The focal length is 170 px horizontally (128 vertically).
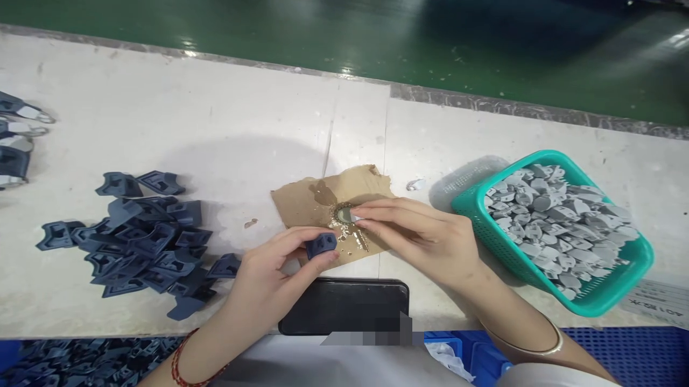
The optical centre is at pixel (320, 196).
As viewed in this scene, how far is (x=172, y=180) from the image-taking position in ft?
0.620

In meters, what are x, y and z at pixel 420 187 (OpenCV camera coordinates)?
(0.131, -0.015, 0.223)

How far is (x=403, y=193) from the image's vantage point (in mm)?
226

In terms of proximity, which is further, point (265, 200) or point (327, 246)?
point (265, 200)

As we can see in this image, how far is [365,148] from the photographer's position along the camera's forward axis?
0.231 meters

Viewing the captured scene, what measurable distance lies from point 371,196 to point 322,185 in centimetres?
6.6

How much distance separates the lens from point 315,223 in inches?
8.13

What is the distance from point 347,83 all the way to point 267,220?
271 millimetres

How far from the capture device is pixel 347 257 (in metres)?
0.204

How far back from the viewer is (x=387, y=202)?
0.538 ft

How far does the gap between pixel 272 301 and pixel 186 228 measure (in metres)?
0.130

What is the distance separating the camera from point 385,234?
16.2 centimetres

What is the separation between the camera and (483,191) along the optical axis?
0.180m

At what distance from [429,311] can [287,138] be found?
0.340 meters

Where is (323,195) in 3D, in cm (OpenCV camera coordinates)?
(0.4, -0.1, 21.0)

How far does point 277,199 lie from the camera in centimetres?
20.5

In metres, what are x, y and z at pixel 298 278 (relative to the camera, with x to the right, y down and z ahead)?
(-0.019, 0.093, 0.145)

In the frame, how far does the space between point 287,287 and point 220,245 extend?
0.105 metres

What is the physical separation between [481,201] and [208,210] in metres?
0.300

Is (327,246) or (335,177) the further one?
(335,177)
